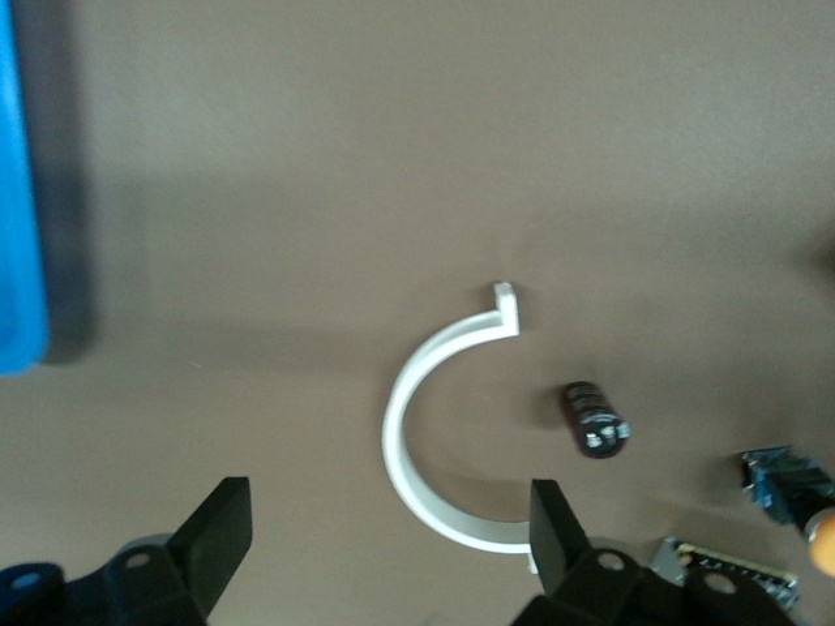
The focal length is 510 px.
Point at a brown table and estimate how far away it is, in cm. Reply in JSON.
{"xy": [392, 157], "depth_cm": 28.9}
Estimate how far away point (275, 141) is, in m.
0.29
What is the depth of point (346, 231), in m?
0.30
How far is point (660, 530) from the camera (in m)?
0.34
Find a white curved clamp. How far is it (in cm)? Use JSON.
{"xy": [398, 450], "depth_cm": 31.7}
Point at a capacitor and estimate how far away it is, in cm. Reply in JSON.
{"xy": [592, 417], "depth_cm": 27.5}
